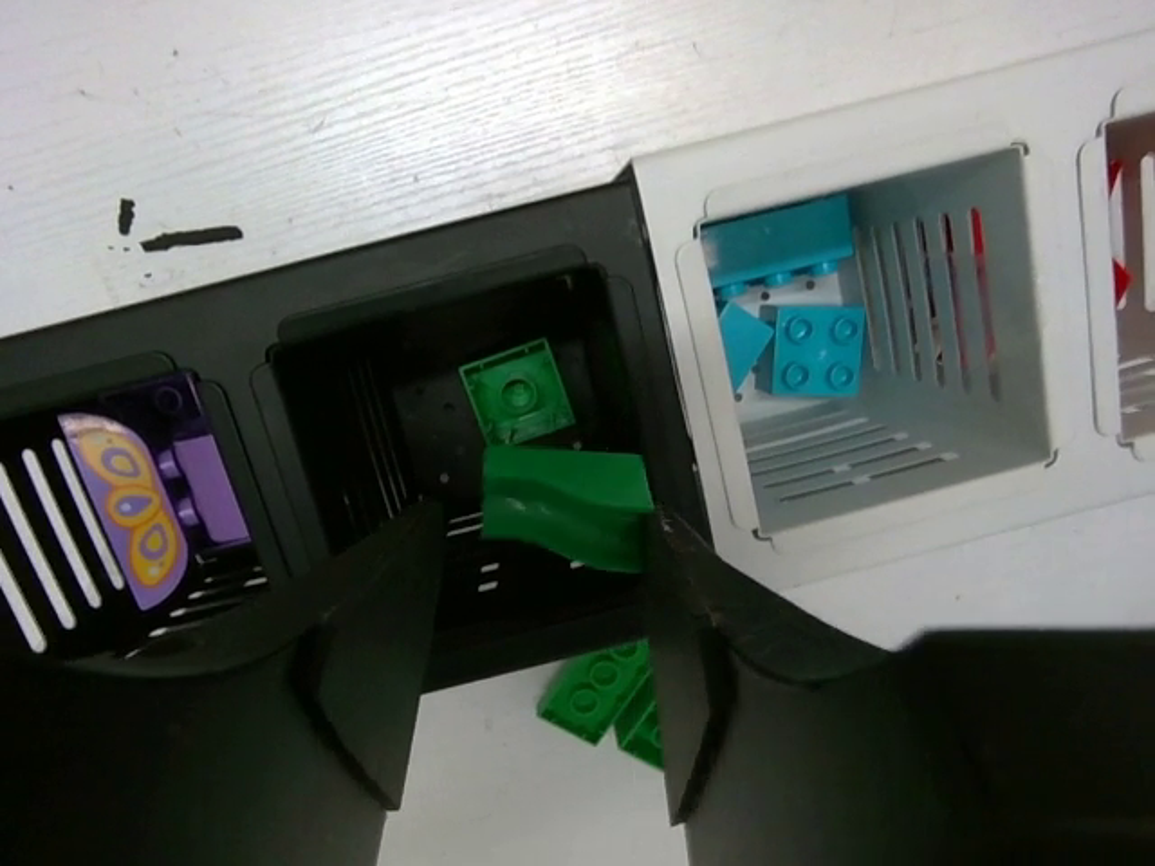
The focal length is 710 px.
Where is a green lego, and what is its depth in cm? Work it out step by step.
Location: (515, 388)
Opposite edges: (475, 410), (560, 380)
Span in pixels = sqrt((560 - 475)**2 + (410 - 380)**2) = 90 px
True span ~ 3.1 cm
Depth = focal length * true span / span in pixels = 710 * 3.1 / 90 = 24.5 cm
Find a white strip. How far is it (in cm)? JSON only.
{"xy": [62, 455], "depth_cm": 20.7}
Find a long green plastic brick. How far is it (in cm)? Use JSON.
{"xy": [596, 686], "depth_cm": 31.0}
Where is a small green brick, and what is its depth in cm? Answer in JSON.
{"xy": [636, 726], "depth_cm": 30.5}
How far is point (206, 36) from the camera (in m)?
0.254
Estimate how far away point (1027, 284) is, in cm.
16.3
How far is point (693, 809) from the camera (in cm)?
8.8
